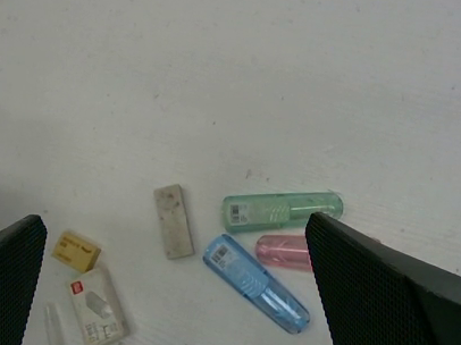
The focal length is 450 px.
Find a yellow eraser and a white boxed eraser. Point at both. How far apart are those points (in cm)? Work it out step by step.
Yellow eraser: at (77, 252), depth ≈ 34.6 cm
White boxed eraser: at (95, 303), depth ≈ 32.9 cm
Offset in the image plane ≈ 3.9 cm
Depth offset = 34.6 - 32.9 = 1.7 cm
Straight-line distance = √(offset in the image plane² + depth offset²) = √(3.9² + 1.7²) = 4.3 cm
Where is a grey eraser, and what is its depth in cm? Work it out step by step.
Location: (168, 198)
Edge pixels: (166, 187), (180, 256)
Size in pixels = √((180 - 166)² + (256 - 187)²) = 70 px
Physical size ≈ 5.3 cm
Depth = focal length · physical size / size in pixels = 450 · 5.3 / 70 = 34.1 cm
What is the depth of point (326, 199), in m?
0.314
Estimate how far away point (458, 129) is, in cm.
31.4
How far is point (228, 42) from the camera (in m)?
0.370
